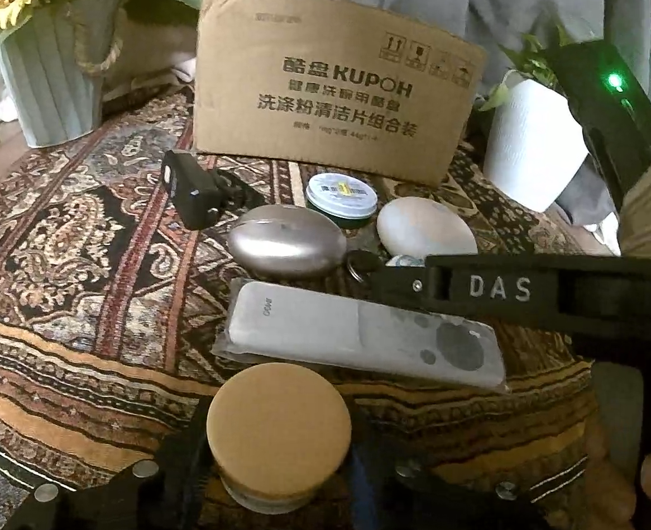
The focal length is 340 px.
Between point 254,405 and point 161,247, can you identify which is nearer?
point 254,405

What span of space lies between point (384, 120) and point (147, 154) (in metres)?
0.206

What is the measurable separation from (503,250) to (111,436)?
0.305 m

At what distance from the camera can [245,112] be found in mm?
253

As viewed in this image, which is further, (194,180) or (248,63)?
(248,63)

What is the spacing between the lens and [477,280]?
0.283 ft

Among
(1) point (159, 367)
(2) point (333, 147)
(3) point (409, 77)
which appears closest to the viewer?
(1) point (159, 367)

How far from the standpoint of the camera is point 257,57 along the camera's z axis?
0.222 metres

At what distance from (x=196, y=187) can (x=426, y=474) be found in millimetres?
180

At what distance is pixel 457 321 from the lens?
0.562ft

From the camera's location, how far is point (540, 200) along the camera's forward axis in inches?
14.88

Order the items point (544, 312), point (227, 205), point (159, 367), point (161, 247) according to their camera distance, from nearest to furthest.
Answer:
point (544, 312)
point (159, 367)
point (161, 247)
point (227, 205)

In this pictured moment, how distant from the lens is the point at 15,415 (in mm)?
87

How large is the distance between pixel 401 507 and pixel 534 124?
40.7cm

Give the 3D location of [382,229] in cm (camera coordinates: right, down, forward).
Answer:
(3.6, -2.3, 21.3)

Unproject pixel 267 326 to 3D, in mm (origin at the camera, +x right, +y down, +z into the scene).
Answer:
(-24, 26, 141)

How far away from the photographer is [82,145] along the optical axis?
270mm

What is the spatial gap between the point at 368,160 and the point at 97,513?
30.1cm

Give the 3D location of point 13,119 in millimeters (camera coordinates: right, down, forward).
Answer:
(-474, -265, 340)

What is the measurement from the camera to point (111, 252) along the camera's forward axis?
16.8 cm

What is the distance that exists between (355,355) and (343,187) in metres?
0.132

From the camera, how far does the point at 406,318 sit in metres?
0.164

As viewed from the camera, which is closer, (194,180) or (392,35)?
(194,180)
